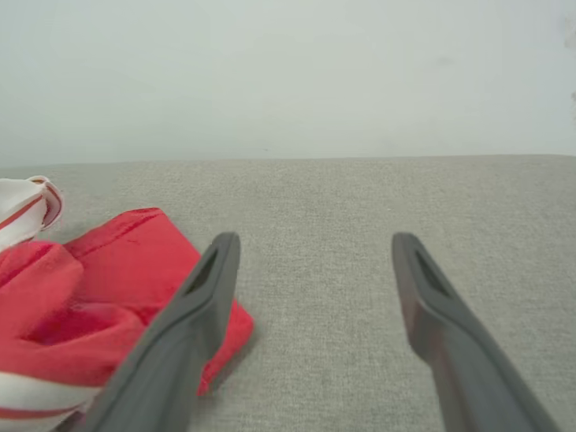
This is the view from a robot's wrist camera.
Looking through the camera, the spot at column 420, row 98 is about 55.3 cm away.
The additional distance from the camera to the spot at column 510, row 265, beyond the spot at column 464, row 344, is 20.3 cm.
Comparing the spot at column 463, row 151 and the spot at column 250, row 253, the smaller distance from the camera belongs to the spot at column 250, row 253.
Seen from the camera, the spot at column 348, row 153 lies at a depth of 61.3 cm.
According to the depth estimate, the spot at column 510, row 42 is 49.7 cm from the camera.
